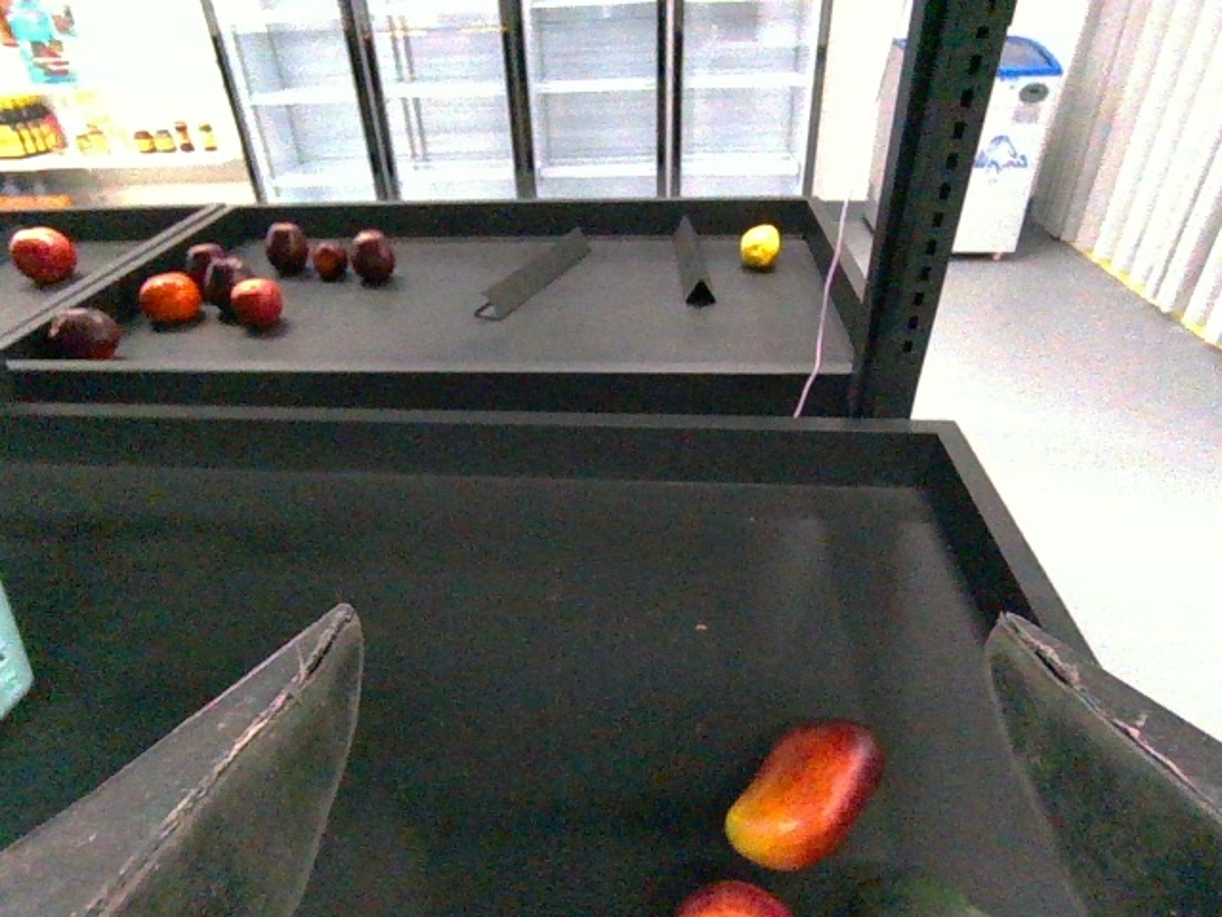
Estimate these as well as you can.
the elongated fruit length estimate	0.110 m
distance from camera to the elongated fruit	0.457 m
